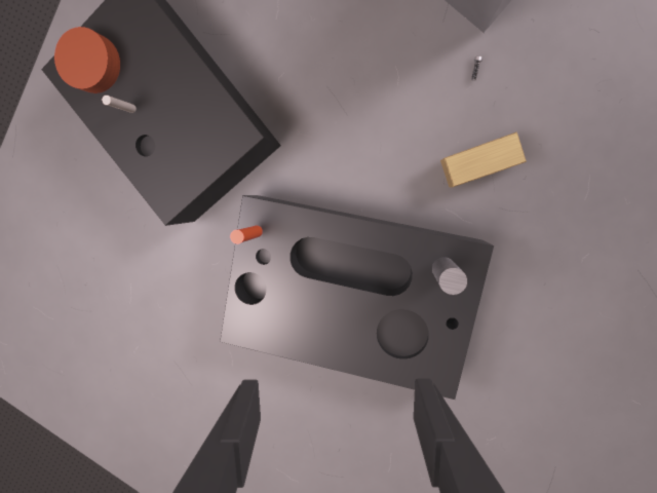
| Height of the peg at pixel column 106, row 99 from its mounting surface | 3 cm |
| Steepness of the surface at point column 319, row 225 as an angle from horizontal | 0 deg |
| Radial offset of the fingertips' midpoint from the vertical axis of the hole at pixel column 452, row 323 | 7 cm |
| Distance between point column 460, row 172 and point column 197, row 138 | 21 cm |
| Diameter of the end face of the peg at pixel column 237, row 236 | 1 cm |
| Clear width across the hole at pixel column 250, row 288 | 3 cm |
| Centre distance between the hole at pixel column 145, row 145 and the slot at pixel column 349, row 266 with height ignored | 19 cm |
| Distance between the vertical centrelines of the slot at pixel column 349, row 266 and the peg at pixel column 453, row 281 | 7 cm |
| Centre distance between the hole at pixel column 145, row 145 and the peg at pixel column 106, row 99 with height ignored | 3 cm |
